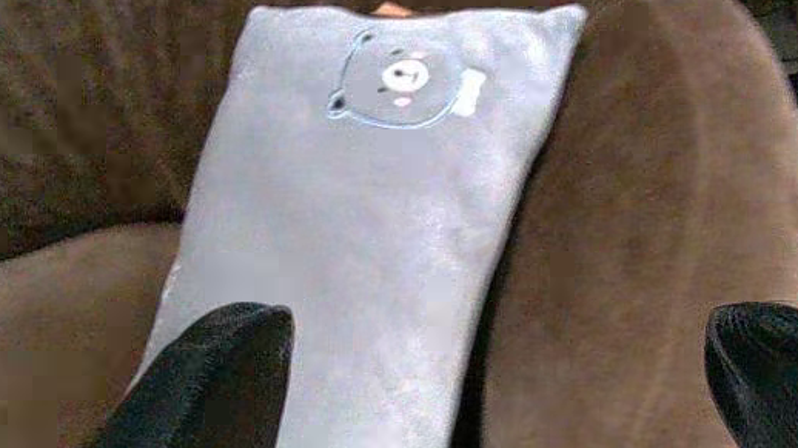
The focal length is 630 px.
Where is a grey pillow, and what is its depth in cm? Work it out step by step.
Location: (375, 142)
Endpoints: (180, 248), (474, 323)
Apparent span = √((474 − 180)² + (323 − 248)²) = 303 px
Actual span ≈ 21.2 cm
Distance = focal length × actual span / apparent span = 630 × 21.2 / 303 = 44.1 cm
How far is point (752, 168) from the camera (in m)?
0.349
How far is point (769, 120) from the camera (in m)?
0.368
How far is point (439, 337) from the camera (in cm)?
40.2
